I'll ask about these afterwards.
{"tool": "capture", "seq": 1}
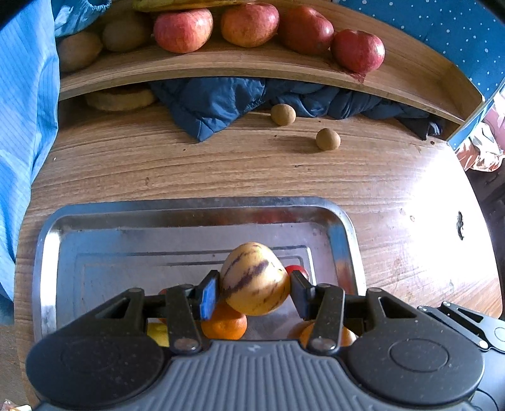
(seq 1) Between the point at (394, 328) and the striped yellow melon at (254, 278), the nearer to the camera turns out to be the point at (394, 328).
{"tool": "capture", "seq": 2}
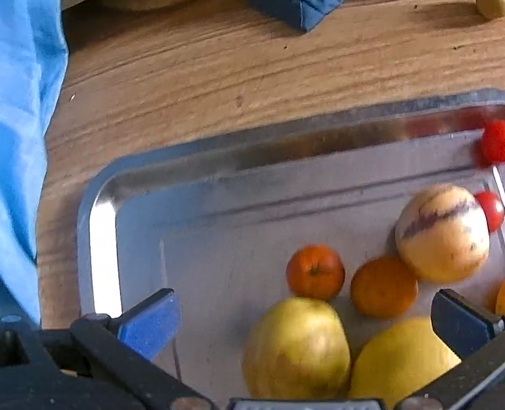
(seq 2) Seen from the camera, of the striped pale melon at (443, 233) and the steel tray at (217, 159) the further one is the steel tray.
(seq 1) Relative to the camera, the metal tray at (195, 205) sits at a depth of 19.1 centimeters.
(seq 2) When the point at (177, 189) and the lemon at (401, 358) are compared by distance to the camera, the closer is the lemon at (401, 358).
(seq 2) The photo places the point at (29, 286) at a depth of 23.8 centimeters.
